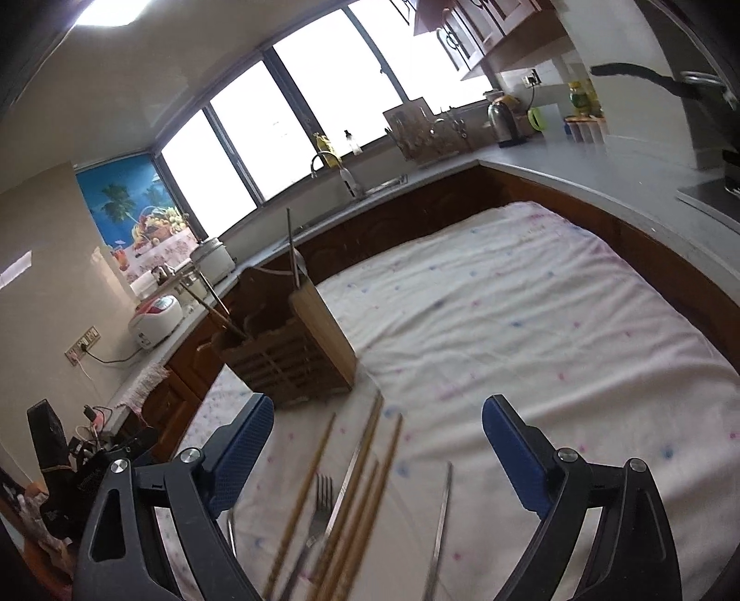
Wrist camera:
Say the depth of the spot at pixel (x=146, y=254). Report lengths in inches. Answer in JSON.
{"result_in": 61.0}
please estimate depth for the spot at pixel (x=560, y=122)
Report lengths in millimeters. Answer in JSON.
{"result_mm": 767}
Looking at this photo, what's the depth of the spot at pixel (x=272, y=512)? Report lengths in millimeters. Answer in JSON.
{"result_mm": 235}
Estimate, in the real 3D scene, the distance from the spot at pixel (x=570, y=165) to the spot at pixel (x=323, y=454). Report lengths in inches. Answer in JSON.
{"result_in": 31.0}
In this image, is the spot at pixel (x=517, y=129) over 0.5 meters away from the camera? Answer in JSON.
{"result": true}
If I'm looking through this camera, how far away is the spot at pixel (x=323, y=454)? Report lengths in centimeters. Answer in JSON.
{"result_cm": 28.1}
